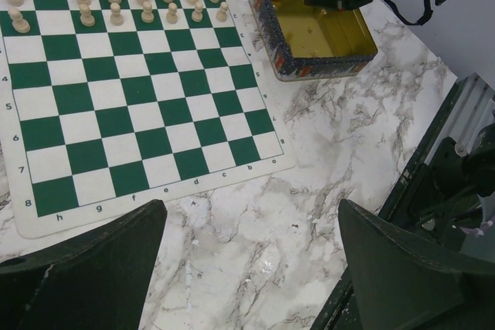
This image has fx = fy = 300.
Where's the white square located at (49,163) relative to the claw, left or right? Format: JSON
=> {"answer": "left"}
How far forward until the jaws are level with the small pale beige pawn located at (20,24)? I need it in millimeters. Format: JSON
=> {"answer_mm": 278}
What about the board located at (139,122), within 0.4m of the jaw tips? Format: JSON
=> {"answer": true}
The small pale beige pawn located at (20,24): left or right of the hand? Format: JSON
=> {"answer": "left"}
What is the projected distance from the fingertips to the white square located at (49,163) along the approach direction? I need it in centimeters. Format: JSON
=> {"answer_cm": 13.2}
